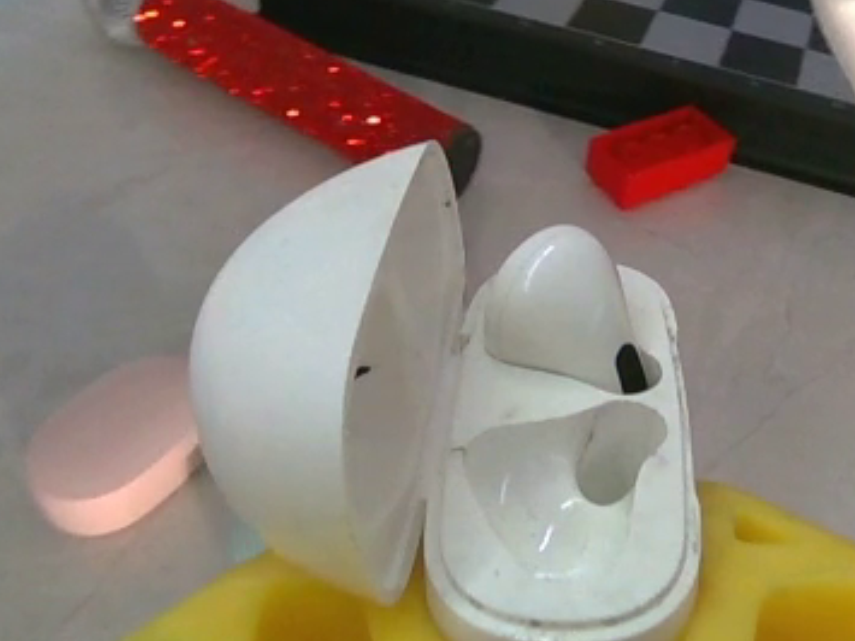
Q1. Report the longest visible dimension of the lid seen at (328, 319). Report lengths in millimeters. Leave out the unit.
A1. 30

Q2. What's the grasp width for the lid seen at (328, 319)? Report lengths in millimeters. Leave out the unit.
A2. 21

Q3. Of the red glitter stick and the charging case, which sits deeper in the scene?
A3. red glitter stick

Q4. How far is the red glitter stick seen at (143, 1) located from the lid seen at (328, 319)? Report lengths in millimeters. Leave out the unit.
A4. 455

